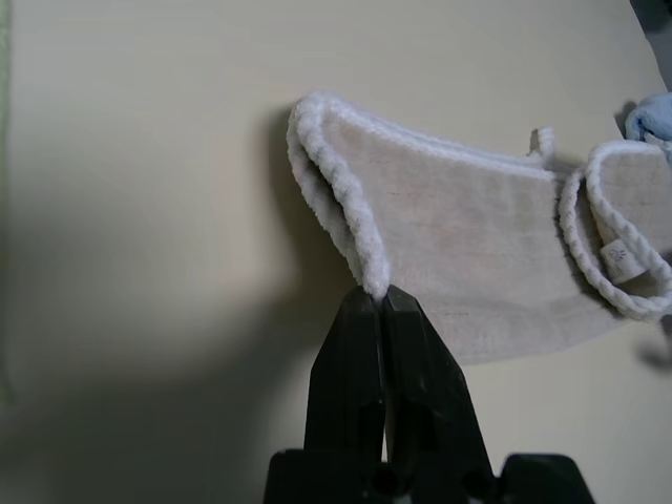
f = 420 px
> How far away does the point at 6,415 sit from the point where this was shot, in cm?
Its depth is about 10.3cm.
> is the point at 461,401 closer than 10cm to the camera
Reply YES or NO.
YES
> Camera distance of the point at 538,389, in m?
About 0.237m from the camera.
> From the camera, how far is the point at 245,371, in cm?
14.2cm from the camera.
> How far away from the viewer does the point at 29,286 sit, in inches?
Estimated at 4.5in.
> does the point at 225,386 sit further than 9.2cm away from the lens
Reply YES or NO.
YES
